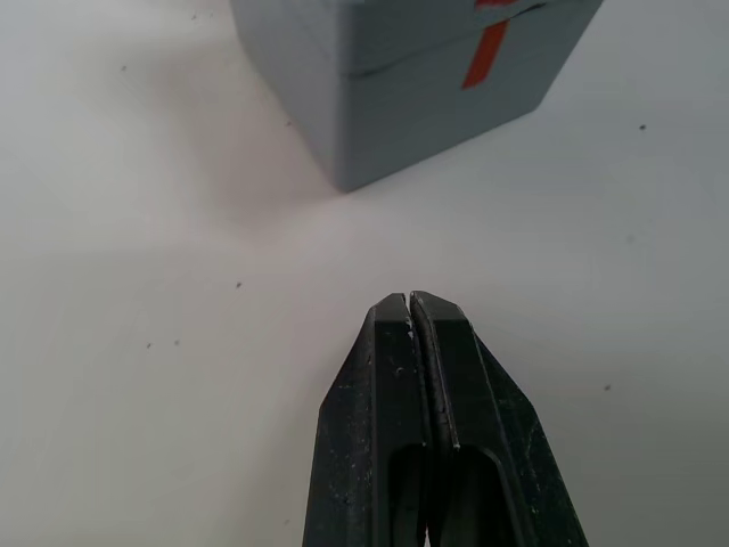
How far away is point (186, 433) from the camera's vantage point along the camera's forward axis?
0.332 ft

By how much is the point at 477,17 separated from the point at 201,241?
0.278 feet

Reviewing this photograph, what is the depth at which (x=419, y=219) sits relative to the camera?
126 millimetres

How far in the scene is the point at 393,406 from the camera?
6.3 centimetres

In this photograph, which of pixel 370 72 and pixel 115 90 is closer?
pixel 370 72

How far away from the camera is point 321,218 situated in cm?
12.4

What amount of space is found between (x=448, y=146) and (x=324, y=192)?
4.0 cm

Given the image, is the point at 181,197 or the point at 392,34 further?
the point at 181,197

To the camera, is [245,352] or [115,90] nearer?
[245,352]

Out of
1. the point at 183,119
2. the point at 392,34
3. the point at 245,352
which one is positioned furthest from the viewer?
the point at 183,119

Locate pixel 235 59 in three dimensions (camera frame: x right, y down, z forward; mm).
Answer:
(-42, -69, 145)

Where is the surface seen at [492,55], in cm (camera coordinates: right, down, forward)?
(3.0, -5.1, 10.4)

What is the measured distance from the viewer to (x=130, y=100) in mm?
137

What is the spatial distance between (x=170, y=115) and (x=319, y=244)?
0.063 metres

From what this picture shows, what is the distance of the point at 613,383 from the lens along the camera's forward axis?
0.110 meters

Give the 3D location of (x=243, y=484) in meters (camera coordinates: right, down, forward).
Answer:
(-0.026, 0.046, 0.097)

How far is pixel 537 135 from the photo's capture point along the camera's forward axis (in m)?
0.141

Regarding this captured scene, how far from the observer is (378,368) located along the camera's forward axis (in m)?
0.069

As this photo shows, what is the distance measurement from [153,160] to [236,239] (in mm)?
36

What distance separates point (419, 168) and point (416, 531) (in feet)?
0.322

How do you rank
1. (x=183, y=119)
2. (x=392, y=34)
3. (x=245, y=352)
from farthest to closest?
1. (x=183, y=119)
2. (x=245, y=352)
3. (x=392, y=34)

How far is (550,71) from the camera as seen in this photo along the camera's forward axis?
12.4 cm

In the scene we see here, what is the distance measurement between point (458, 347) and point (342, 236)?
5.9 cm
